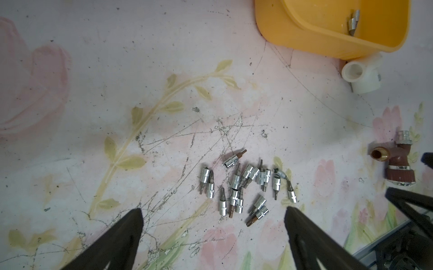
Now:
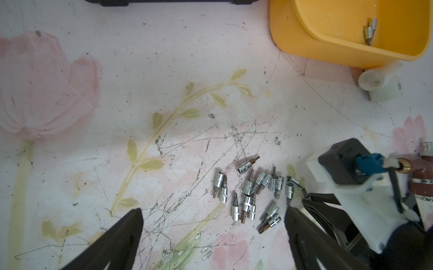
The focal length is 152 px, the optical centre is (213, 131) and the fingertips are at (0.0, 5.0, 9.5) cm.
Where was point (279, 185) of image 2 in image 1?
[266, 178]
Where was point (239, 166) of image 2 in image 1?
[225, 160]
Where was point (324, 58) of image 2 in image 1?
[309, 49]
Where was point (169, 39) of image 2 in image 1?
[147, 26]
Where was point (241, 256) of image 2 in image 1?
[230, 250]
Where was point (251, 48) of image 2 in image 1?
[236, 38]
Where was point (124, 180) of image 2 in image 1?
[102, 180]
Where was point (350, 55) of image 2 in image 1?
[334, 46]
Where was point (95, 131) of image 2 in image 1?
[67, 128]
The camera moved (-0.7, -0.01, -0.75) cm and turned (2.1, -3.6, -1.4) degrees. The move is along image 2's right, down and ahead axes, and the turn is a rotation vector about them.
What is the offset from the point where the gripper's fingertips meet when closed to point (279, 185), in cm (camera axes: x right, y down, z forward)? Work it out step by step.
Match in image 1: (266, 178)
Lens distortion: small
Without the rotation = (266, 178) rotated by (-2.1, 3.6, 1.4) degrees = (276, 187)
Parallax in x = 276 - 279 = -3 px, too small to triangulate
Estimated depth ≈ 22.6 cm
Right of the camera ≈ 9.8 cm
Down from the camera ≈ 7.5 cm
From the fingertips = (right, down, depth) - fingertips = (9.8, 7.5, 22.6) - (0.0, 5.0, 9.5) = (9.8, 2.5, 13.1) cm
If I closed now, would that point be between the fingertips? no
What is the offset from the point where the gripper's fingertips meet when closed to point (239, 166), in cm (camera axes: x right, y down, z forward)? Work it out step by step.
Match in image 1: (225, 160)
Lens distortion: small
Without the rotation = (225, 160) rotated by (-2.1, 3.6, 1.4) degrees = (234, 166)
Parallax in x = 234 - 239 = -5 px, too small to triangulate
Estimated depth ≈ 21.3 cm
Right of the camera ≈ 3.6 cm
Down from the camera ≈ 4.6 cm
From the fingertips = (right, down, depth) - fingertips = (3.6, 4.6, 21.3) - (0.0, 5.0, 9.5) = (3.6, -0.4, 11.8) cm
If I closed now, would that point be between the fingertips? no
